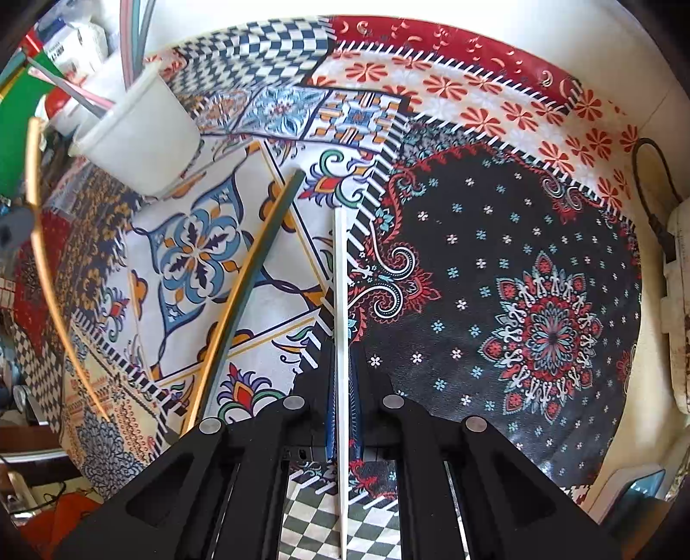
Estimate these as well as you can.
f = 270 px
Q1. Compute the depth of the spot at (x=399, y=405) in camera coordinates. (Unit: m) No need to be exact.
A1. ~0.08 meters.

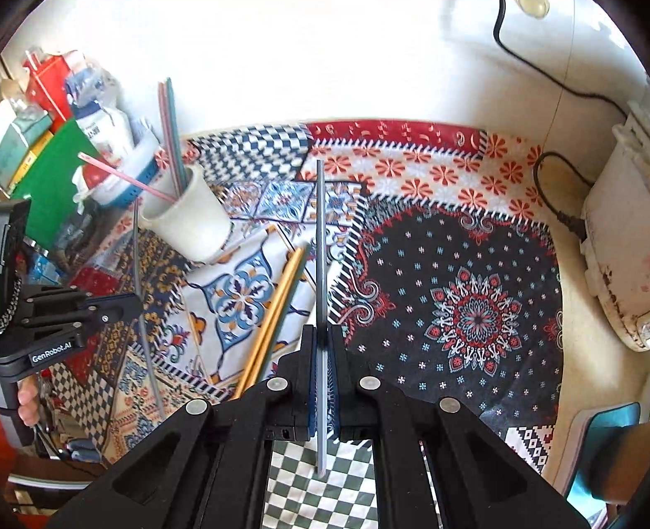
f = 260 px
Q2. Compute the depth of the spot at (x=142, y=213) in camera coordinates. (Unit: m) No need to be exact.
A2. ~0.24 meters.

